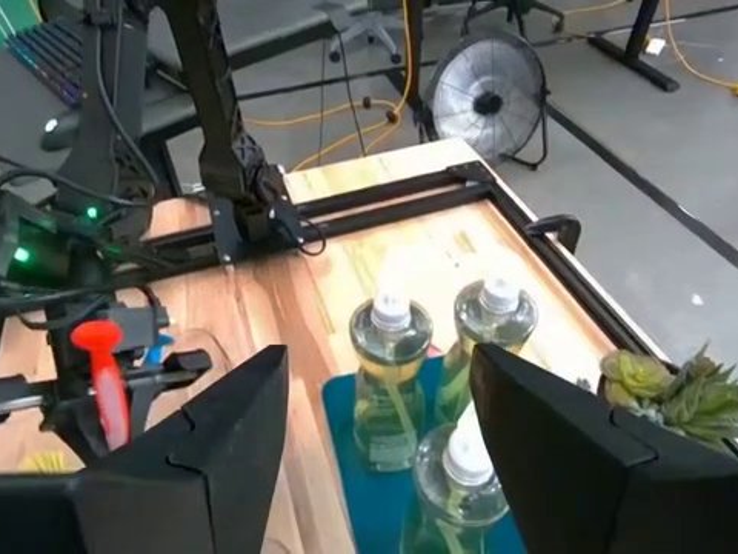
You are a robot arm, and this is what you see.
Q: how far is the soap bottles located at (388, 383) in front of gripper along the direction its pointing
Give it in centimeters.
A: Counting only the direction the gripper points, the soap bottles located at (388, 383) is ahead of the jaw tips by 23.6 centimeters.
